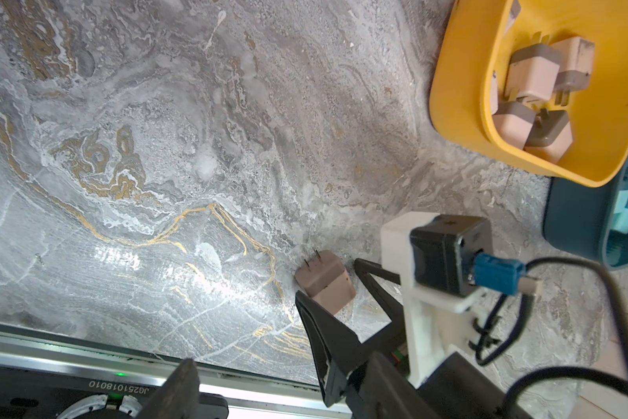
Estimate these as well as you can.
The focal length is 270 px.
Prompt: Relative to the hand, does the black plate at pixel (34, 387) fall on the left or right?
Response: left

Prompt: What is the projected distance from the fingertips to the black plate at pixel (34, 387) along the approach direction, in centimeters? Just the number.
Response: 5.6

